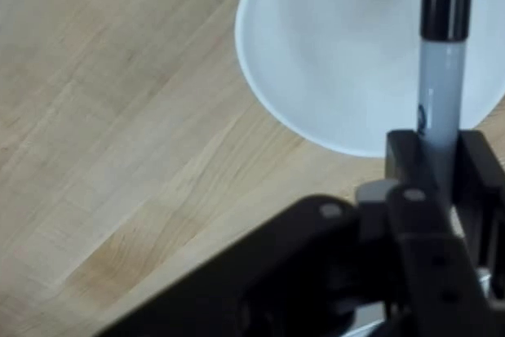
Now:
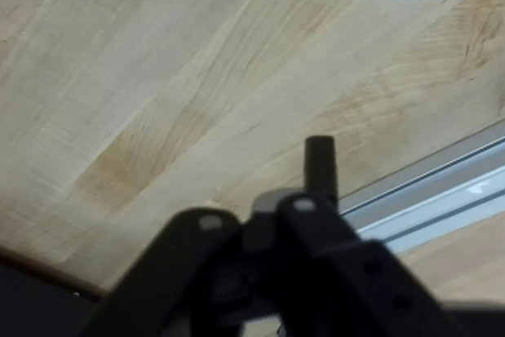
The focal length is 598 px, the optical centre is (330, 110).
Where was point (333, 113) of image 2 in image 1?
hidden
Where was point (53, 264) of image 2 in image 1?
out of view
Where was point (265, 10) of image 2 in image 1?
[253, 125]
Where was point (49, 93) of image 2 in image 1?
[45, 196]
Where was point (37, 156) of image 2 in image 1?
[30, 254]
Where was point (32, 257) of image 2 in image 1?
out of view
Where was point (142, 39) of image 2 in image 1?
[136, 149]
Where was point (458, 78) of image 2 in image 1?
hidden
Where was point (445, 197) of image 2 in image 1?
hidden
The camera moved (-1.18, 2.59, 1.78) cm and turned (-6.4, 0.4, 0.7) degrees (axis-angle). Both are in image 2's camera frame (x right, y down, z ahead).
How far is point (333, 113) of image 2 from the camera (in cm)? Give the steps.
In image 1: hidden, so can't triangulate
Depth ≈ 38.5 cm
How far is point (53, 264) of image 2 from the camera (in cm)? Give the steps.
In image 1: out of view, so can't triangulate
Depth ≈ 54.9 cm
